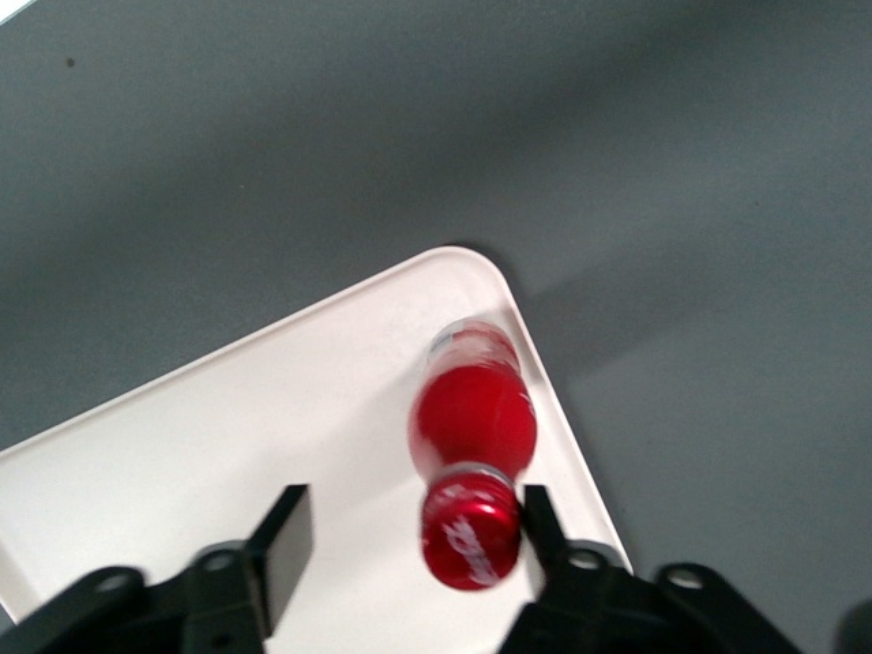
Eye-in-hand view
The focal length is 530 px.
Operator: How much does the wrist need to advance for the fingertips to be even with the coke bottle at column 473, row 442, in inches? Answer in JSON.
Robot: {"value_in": 0.7}
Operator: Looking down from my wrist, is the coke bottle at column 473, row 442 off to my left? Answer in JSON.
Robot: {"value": false}
